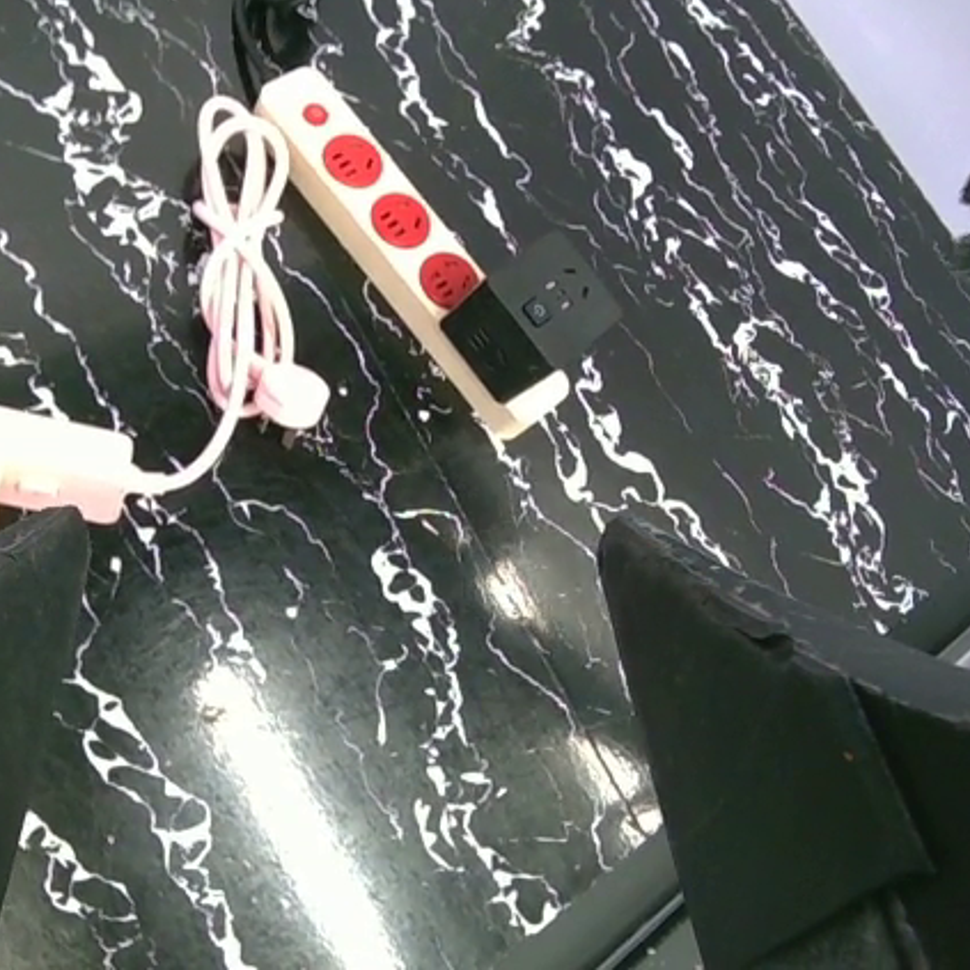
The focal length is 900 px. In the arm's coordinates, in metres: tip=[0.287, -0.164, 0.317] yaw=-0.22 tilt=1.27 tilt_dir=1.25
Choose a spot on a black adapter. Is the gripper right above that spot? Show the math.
Black adapter: pixel (540, 310)
Spot straight below the gripper: (152, 700)
Offset right in the picture ≈ 0.161 m
Offset up in the picture ≈ 0.184 m
Picture right, in the arm's axes = (cos(yaw), sin(yaw)) = (cos(-0.22), sin(-0.22)) = (0.976, -0.218)
Picture up, in the arm's axes = (-sin(yaw), cos(yaw)) = (0.218, 0.976)
Move = offset right × picture right + offset up × picture up = 0.161 × (0.976, -0.218) + 0.184 × (0.218, 0.976) = (0.197, 0.144) m
New position = tip + move = (0.287, -0.164) + (0.197, 0.144) = (0.484, -0.020) m
Length of the move = √(0.197² + 0.144²) = 0.244 m
Lined up (within 0.02 m)? 0.244 ≥ 0.02, so no
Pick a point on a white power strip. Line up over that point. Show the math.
White power strip: pixel (411, 257)
Spot straight below the gripper: (152, 700)
Offset right in the picture ≈ 0.117 m
Offset up in the picture ≈ 0.242 m
Picture right, in the arm's axes = (cos(yaw), sin(yaw)) = (cos(-0.22), sin(-0.22)) = (0.976, -0.218)
Picture up, in the arm's axes = (-sin(yaw), cos(yaw)) = (0.218, 0.976)
Move = offset right × picture right + offset up × picture up = 0.117 × (0.976, -0.218) + 0.242 × (0.218, 0.976) = (0.167, 0.211) m
New position = tip + move = (0.287, -0.164) + (0.167, 0.211) = (0.454, 0.047) m
Length of the move = √(0.167² + 0.211²) = 0.269 m
Lined up already (within 0.02 m)? 0.269 ≥ 0.02, so no
